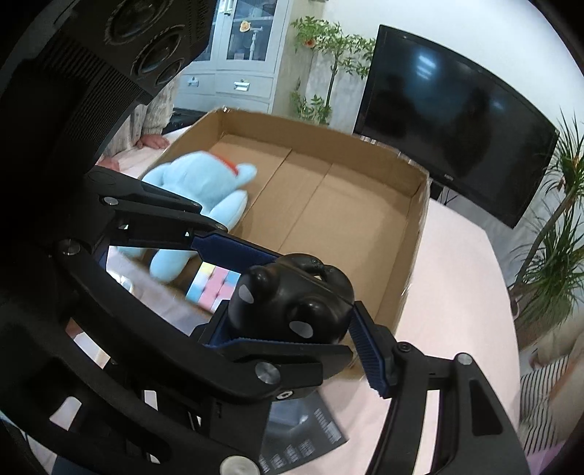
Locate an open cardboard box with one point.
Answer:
(347, 205)

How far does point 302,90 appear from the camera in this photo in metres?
1.195

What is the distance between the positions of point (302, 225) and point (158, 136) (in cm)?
68.6

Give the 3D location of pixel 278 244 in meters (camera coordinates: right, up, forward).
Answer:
(-0.019, -0.009, 0.332)

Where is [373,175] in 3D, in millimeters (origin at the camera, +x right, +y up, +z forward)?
(152, 116, 385)

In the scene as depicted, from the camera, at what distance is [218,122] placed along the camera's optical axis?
16.29 inches

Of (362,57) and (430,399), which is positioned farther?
(362,57)

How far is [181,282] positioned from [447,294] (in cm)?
49.5

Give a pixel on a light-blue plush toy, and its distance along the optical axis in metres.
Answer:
[204,190], 0.271 metres

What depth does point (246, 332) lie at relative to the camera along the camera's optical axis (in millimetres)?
95

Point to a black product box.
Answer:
[303, 439]

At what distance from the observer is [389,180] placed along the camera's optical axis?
37.4 cm

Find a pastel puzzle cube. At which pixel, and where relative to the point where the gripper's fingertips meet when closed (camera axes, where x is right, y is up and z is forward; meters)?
(215,289), offset (-0.084, -0.019, 0.104)

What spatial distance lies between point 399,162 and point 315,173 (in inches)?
6.06

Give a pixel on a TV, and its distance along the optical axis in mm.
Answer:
[449,110], 737 mm

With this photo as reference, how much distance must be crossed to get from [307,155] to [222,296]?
1.016 ft

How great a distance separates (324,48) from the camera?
3.092ft

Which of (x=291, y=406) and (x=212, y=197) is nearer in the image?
(x=291, y=406)

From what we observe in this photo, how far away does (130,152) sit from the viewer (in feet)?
1.997

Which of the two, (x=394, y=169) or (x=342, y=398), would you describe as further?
(x=394, y=169)

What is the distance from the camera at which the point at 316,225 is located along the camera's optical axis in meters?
0.347

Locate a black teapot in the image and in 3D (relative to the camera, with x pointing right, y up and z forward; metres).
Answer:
(292, 303), at (0.001, -0.028, 0.095)

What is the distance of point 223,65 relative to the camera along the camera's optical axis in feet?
3.134
